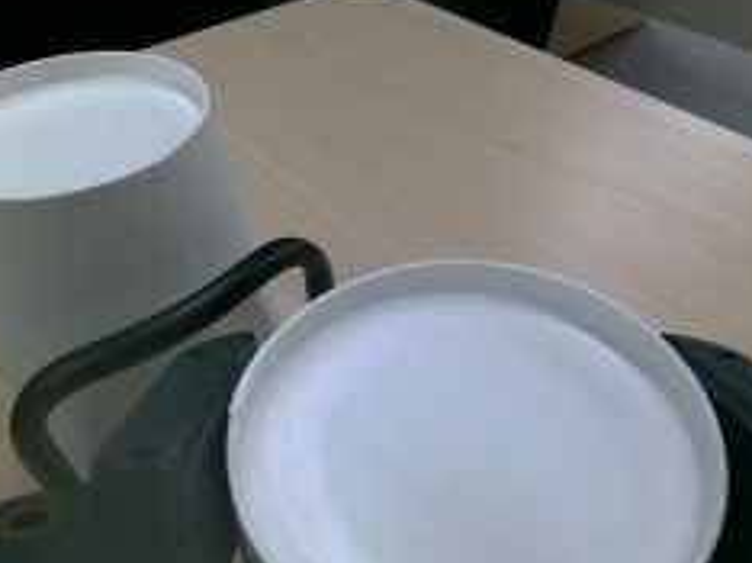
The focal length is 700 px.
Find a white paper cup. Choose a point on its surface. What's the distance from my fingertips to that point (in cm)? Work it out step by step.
Where the fingertips would meet: at (449, 381), depth ≈ 11.2 cm
White paper cup: at (477, 458), depth ≈ 7.8 cm
Ahead = object depth - fingertip depth = 7.8 - 11.2 = -3.4 cm
Right of the fingertips ≈ 0.0 cm
Down from the fingertips ≈ 0.7 cm
Straight-line distance = √(ahead² + right² + down²) = √((-3.4)² + 0.0² + 0.7²) = 3.5 cm
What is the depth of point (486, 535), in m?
0.07
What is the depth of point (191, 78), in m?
0.14
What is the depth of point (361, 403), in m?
0.08
